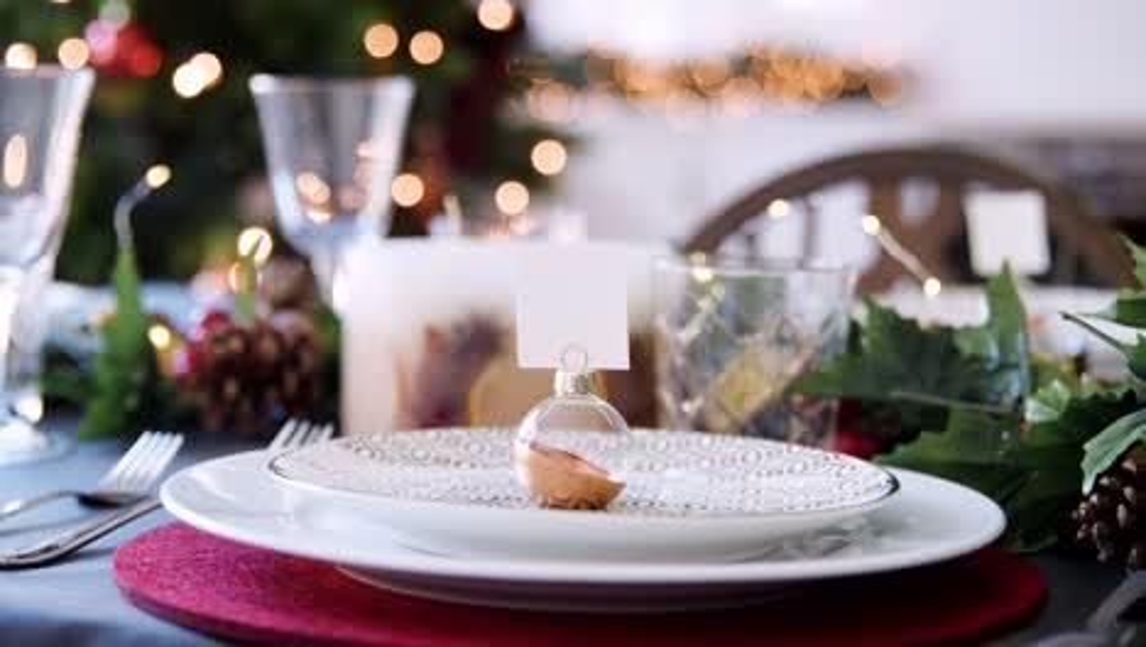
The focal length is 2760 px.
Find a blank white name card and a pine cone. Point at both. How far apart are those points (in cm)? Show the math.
Blank white name card: pixel (574, 307), depth ~ 93.0 cm
Pine cone: pixel (255, 373), depth ~ 120.4 cm
Gap in the image plane ~ 14.2 cm
Depth gap = 120.4 - 93.0 = 27.4 cm
Straight-line distance = sqrt(gap in the image plane**2 + depth gap**2) = sqrt(14.2**2 + 27.4**2) = 30.9 cm
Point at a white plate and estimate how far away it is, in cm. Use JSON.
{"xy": [581, 586], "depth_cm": 81.5}
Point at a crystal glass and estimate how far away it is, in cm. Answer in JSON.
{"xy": [331, 160], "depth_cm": 137.2}
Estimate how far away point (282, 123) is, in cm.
135.6
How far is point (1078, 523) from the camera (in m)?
0.933
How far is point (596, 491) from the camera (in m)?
0.883
